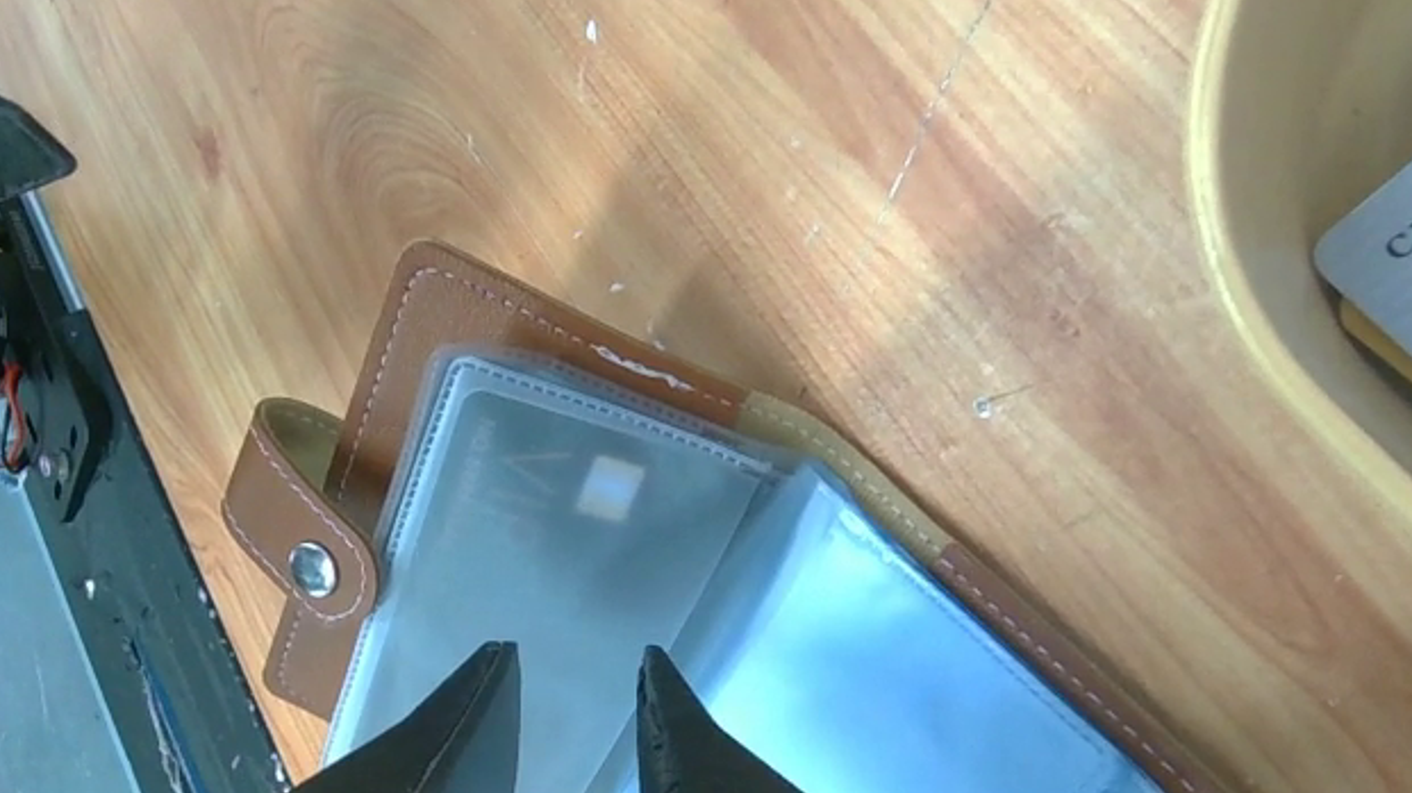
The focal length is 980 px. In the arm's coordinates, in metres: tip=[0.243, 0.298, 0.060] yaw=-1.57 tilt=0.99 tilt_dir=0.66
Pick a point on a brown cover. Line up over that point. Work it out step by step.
Brown cover: pixel (301, 498)
Spot straight below the gripper: (695, 632)
Offset right in the picture ≈ -0.045 m
Offset up in the picture ≈ 0.024 m
Picture right, in the arm's axes = (cos(yaw), sin(yaw)) = (cos(-1.57), sin(-1.57)) = (0.001, -1.000)
Picture up, in the arm's axes = (-sin(yaw), cos(yaw)) = (1.000, 0.001)
Move = offset right × picture right + offset up × picture up = -0.045 × (0.001, -1.000) + 0.024 × (1.000, 0.001) = (0.024, 0.045) m
Target = tip + move = (0.243, 0.298) + (0.024, 0.045) = (0.267, 0.343) m
Length of the move = √(0.024² + 0.045²) = 0.051 m
Lined up to begin with (within 0.02 m)? 0.051 ≥ 0.02, so no
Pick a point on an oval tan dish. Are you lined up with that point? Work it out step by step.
Oval tan dish: pixel (1338, 82)
Spot straight below the gripper: (695, 632)
Offset right in the picture ≈ 0.085 m
Offset up in the picture ≈ 0.074 m
Picture right, in the arm's axes = (cos(yaw), sin(yaw)) = (cos(-1.57), sin(-1.57)) = (0.001, -1.000)
Picture up, in the arm's axes = (-sin(yaw), cos(yaw)) = (1.000, 0.001)
Move = offset right × picture right + offset up × picture up = 0.085 × (0.001, -1.000) + 0.074 × (1.000, 0.001) = (0.074, -0.085) m
Target = tip + move = (0.243, 0.298) + (0.074, -0.085) = (0.317, 0.213) m
Length of the move = √(0.074² + (-0.085)²) = 0.113 m
Lined up (within 0.02 m)? 0.113 ≥ 0.02, so no
